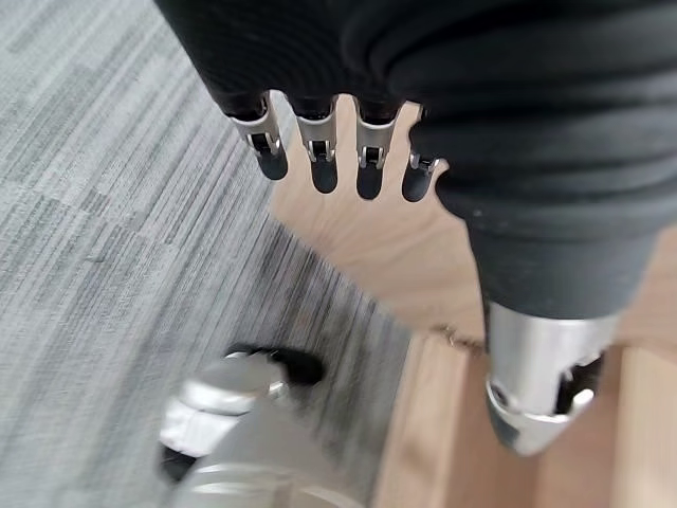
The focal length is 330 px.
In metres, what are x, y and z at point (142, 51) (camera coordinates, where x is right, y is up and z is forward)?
(-0.411, 0.446, 0.673)

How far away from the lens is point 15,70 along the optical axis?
1.914ft

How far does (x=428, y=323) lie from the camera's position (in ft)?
1.884

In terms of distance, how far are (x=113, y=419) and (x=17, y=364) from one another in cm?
16.0

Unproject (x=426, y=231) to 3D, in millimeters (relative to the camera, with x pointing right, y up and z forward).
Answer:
(91, 47, 376)

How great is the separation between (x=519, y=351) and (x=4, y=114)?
84.4 centimetres

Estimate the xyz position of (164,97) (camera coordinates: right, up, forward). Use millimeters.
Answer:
(-362, 349, 667)

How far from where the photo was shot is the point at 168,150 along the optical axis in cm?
64.6

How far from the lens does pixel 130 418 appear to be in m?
0.532

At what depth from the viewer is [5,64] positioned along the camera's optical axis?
1.903 feet

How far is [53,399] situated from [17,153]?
41.0 cm

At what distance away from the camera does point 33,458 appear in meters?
0.479

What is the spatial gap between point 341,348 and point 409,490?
275 mm

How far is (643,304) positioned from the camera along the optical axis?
11.16 inches

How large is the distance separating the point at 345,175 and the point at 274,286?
333 millimetres

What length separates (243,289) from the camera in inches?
24.92

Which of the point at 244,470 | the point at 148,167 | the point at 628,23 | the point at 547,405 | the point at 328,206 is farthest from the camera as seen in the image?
the point at 148,167

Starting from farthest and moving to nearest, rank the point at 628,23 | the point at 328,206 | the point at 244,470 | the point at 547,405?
the point at 328,206 > the point at 244,470 > the point at 547,405 > the point at 628,23

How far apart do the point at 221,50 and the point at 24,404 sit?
0.659 meters

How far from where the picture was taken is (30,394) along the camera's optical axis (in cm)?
49.5

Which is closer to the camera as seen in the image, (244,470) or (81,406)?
(244,470)

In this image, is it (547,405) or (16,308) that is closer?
(547,405)
